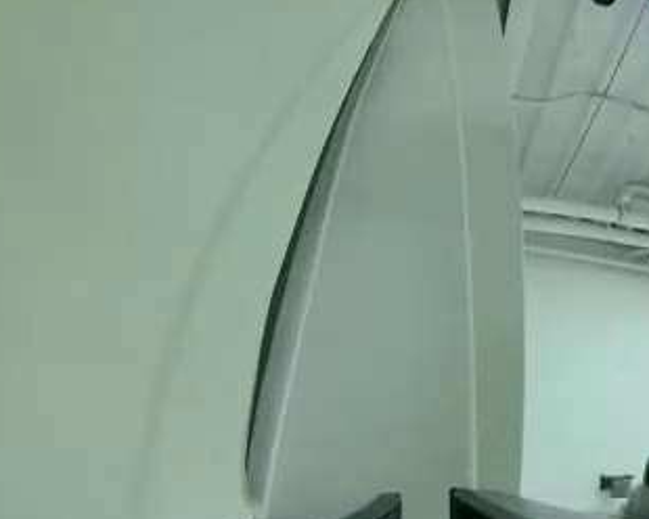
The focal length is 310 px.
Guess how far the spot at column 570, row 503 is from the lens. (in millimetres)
~968 mm
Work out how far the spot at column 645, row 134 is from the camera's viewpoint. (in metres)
~1.15 m
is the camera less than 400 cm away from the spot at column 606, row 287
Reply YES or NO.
YES
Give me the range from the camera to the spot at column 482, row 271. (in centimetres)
~27 cm
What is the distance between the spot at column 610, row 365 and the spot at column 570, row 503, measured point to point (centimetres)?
~86 cm
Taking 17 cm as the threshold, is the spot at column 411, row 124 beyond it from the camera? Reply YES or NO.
YES
